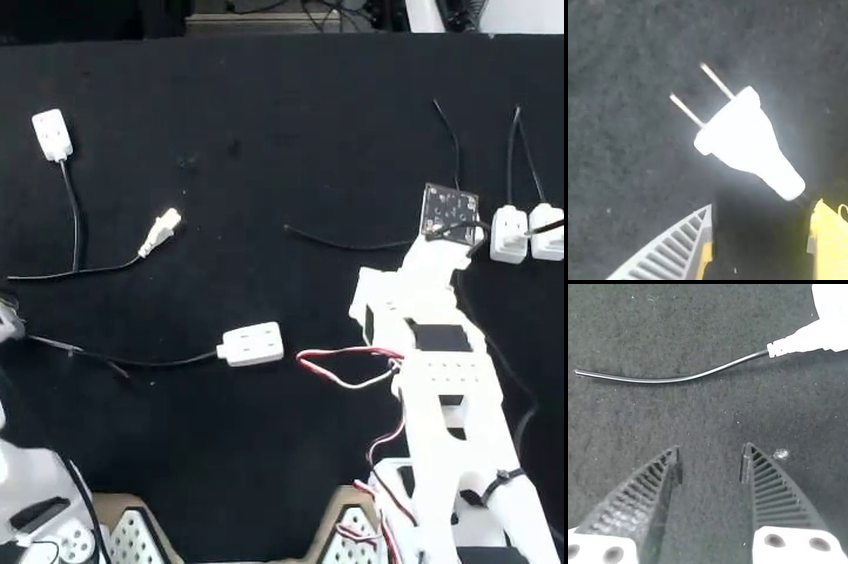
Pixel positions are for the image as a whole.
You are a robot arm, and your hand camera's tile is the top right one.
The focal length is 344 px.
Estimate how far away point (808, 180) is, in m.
0.126
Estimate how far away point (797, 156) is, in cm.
12.3
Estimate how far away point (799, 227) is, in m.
0.133
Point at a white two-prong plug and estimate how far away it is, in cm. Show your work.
Location: (744, 140)
Edges: (703, 154), (769, 120)
Size in the image = √((769 - 703)² + (154 - 120)²) = 74 px
Actual size ≈ 2.6 cm
Distance from the camera = focal length × actual size / size in the image = 344 × 2.6 / 74 = 12.1 cm
